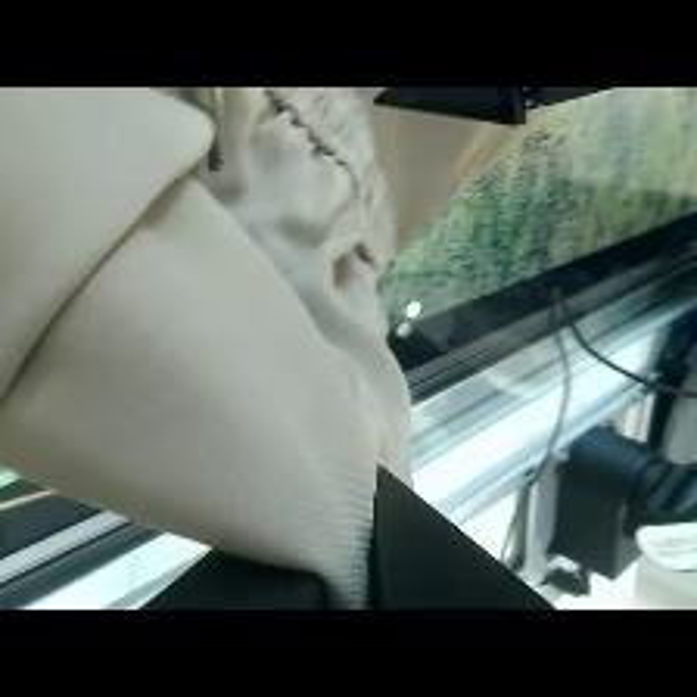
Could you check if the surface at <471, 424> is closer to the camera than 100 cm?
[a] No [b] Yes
b
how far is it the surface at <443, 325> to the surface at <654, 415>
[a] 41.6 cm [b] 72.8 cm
a
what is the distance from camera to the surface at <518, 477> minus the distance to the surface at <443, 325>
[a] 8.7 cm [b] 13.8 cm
b
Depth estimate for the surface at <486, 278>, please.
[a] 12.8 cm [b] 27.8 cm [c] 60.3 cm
c
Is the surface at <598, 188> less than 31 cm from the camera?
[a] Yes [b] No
b
